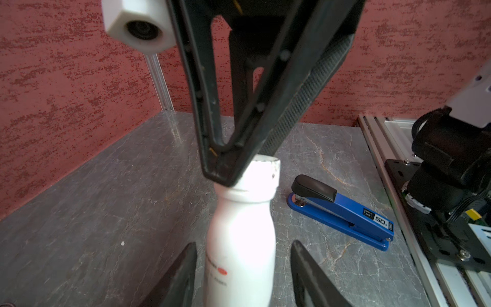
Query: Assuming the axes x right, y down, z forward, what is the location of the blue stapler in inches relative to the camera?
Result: (4.5, 2.8, 11.0)
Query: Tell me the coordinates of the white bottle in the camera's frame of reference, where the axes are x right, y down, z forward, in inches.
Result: (0.0, 1.3, 2.8)
